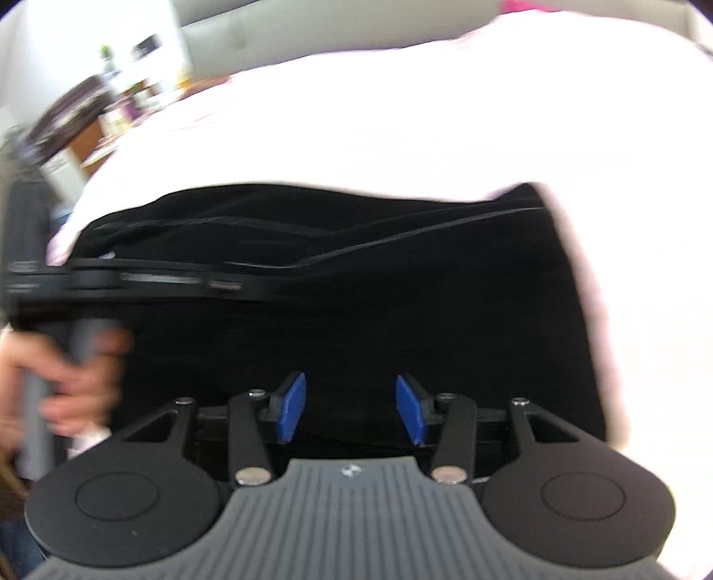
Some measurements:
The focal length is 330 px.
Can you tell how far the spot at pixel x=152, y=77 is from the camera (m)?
1.141 m.
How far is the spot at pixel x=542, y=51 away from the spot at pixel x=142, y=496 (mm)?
681 mm.
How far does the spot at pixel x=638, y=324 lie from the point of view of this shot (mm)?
201 mm.
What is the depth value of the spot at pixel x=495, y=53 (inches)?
15.1 in.
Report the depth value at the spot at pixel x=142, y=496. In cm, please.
4.5 cm.
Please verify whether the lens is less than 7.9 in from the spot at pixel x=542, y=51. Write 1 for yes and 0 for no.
0
